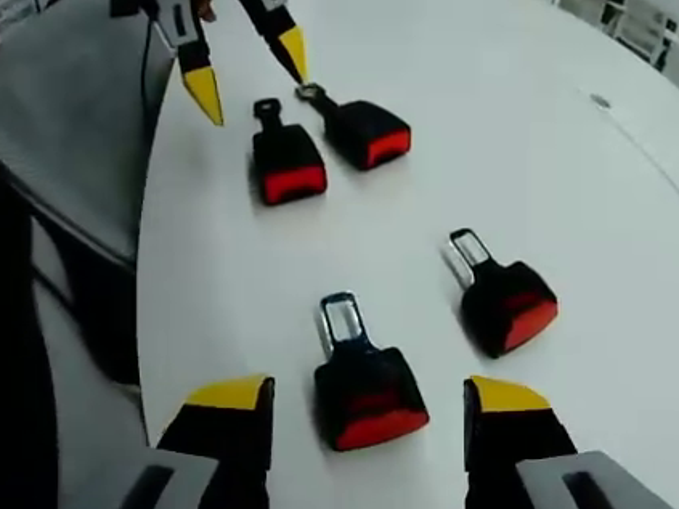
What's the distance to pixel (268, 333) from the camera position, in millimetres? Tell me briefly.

About 201 mm from the camera.

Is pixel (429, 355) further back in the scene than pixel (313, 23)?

No.

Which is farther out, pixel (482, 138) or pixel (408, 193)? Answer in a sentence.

Pixel (482, 138) is further away.

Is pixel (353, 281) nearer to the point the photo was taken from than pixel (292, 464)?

No.

